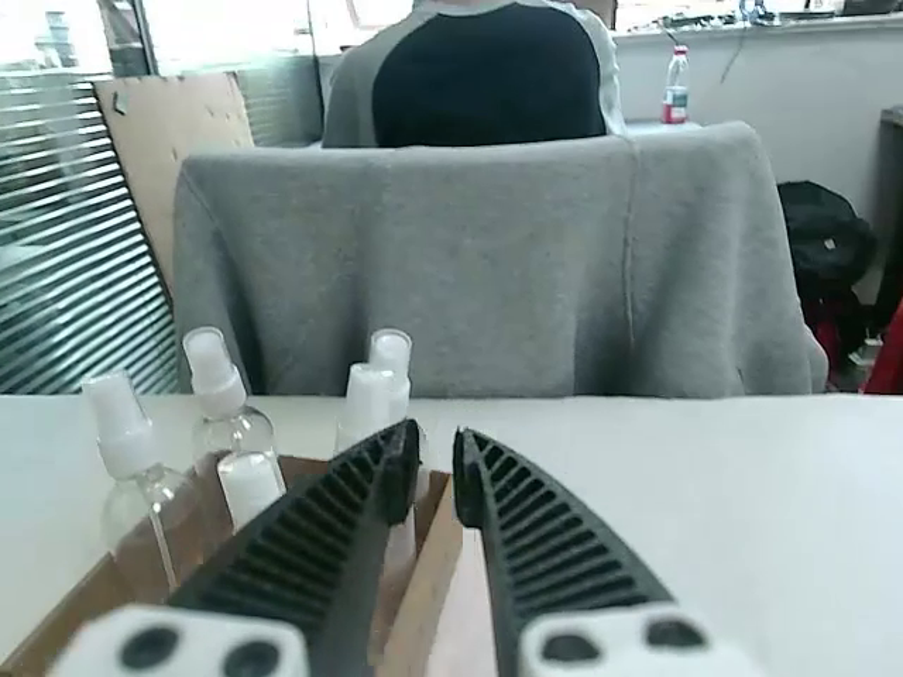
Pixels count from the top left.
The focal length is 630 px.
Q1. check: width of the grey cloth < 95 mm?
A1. No.

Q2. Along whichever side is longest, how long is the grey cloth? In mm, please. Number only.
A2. 476

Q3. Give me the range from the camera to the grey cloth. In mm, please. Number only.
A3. 474

